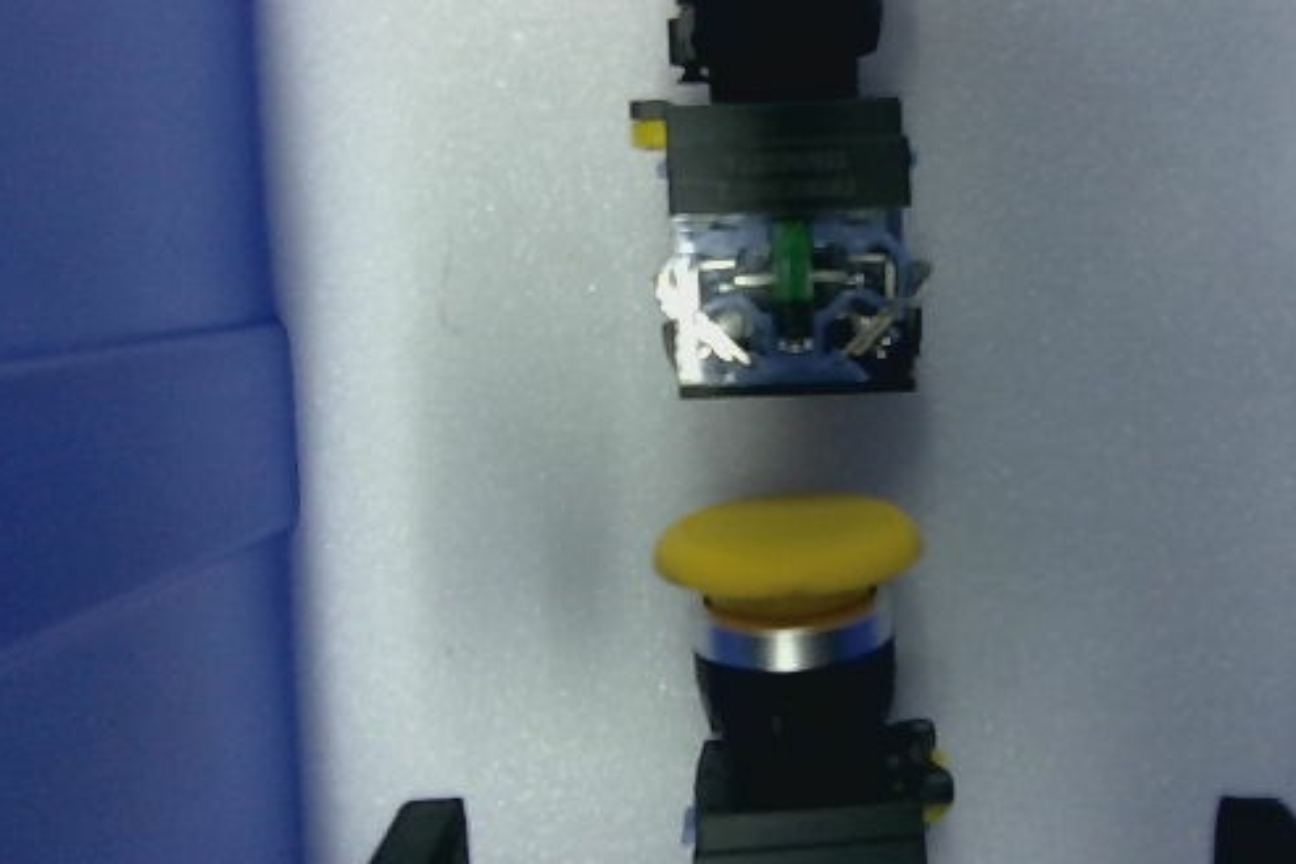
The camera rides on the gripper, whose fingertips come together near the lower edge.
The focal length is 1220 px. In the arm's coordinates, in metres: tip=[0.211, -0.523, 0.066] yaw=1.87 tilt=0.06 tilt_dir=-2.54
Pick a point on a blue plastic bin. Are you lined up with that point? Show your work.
Blue plastic bin: at (104, 794)
Where the gripper would land: (849, 796)
Error right in the image ~ -0.091 m
Error up in the image ~ 0.010 m
Image right, in the arm's axes = (cos(yaw), sin(yaw)) = (cos(1.87), sin(1.87)) = (-0.295, 0.956)
Image up, in the arm's axes = (-sin(yaw), cos(yaw)) = (-0.956, -0.295)
Move = error right * image right + error up * image up = -0.091 * (-0.295, 0.956) + 0.010 * (-0.956, -0.295) = (0.017, -0.090) m
Target = tip + move = (0.211, -0.523) + (0.017, -0.090) = (0.228, -0.613) m
Length of the move = sqrt(0.017**2 + (-0.090)**2) = 0.092 m
Lined up (within 0.02 m)? 0.092 >= 0.02, so no
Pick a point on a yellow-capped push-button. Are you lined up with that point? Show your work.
Yellow-capped push-button: at (794, 557)
Where the gripper would land: (849, 796)
Error right in the image ~ -0.007 m
Error up in the image ~ 0.034 m
Image right, in the arm's axes = (cos(yaw), sin(yaw)) = (cos(1.87), sin(1.87)) = (-0.295, 0.956)
Image up, in the arm's axes = (-sin(yaw), cos(yaw)) = (-0.956, -0.295)
Move = error right * image right + error up * image up = -0.007 * (-0.295, 0.956) + 0.034 * (-0.956, -0.295) = (-0.030, -0.017) m
Target = tip + move = (0.211, -0.523) + (-0.030, -0.017) = (0.181, -0.540) m
Length of the move = sqrt((-0.030)**2 + (-0.017)**2) = 0.034 m
Lined up (within 0.02 m)? 0.034 >= 0.02, so no
